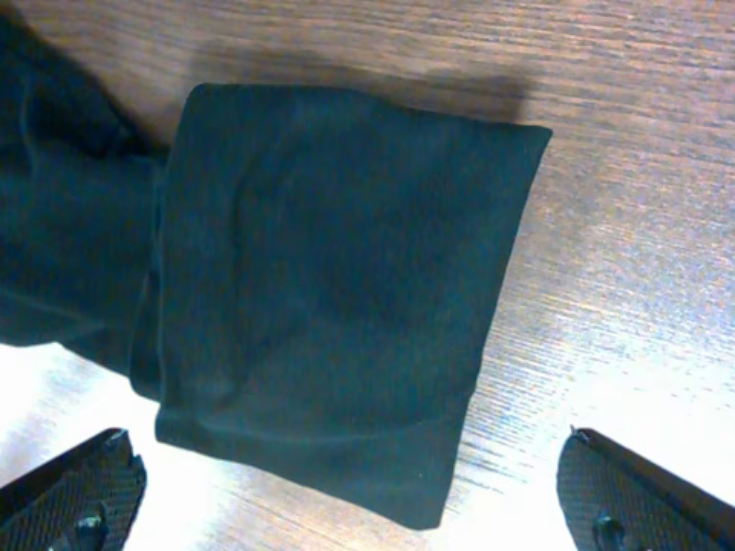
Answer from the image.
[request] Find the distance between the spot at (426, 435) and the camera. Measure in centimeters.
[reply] 22.7 centimeters
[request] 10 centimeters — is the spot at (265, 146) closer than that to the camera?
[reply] Nope
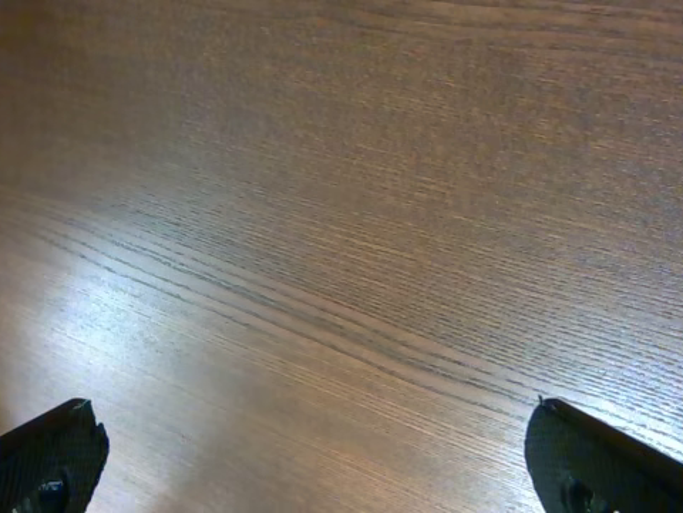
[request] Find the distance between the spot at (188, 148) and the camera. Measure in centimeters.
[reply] 26.0 centimeters
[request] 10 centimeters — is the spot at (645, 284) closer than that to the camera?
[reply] Nope
